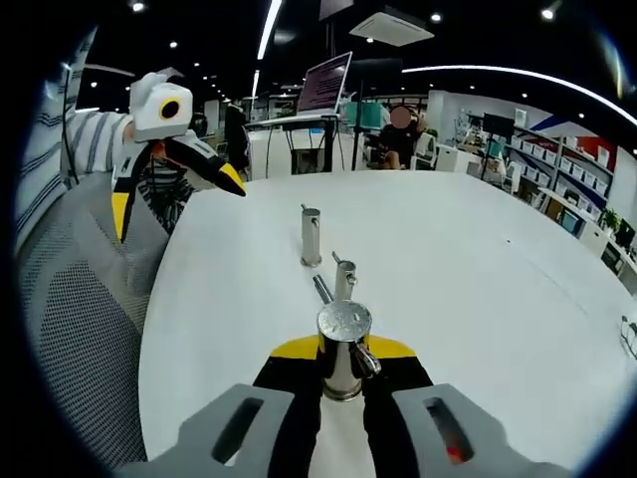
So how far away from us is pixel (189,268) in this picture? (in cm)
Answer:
Somewhere near 22.6 centimetres.
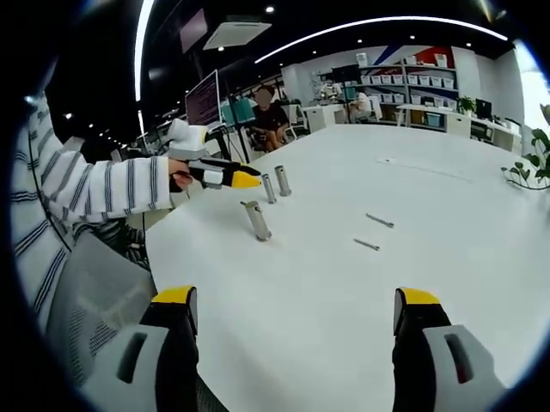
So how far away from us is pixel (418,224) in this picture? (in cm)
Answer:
Somewhere near 22.9 centimetres.
